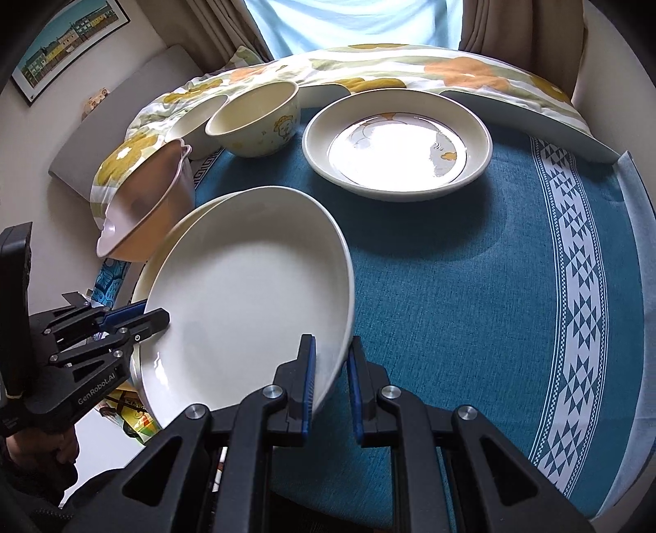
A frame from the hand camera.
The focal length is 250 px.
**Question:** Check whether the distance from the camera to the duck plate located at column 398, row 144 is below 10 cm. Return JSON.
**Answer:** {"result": false}

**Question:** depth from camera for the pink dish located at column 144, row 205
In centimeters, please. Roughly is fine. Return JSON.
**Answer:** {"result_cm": 26}

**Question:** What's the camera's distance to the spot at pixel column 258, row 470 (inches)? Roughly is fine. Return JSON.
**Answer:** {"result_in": 2}

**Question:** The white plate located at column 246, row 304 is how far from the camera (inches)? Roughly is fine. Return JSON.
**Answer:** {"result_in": 6}

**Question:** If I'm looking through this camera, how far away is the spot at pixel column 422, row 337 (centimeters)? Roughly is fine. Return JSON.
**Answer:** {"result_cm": 14}

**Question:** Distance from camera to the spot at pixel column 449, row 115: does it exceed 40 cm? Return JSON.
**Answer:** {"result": false}

